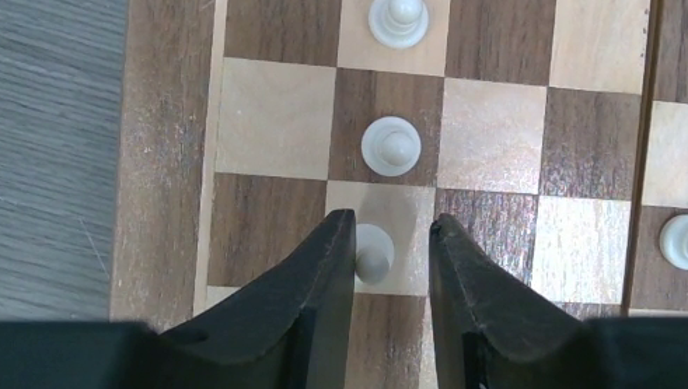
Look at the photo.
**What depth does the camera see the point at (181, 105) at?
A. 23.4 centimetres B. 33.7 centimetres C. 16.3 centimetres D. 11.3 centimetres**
C

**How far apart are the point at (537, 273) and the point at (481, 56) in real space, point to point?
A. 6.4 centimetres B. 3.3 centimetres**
A

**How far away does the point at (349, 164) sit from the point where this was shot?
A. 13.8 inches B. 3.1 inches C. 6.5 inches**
C

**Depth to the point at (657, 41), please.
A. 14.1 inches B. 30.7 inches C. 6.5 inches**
C

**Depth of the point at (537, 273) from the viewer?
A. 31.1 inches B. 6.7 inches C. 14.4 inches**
B

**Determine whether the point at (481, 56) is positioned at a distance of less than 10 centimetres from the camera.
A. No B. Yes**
A

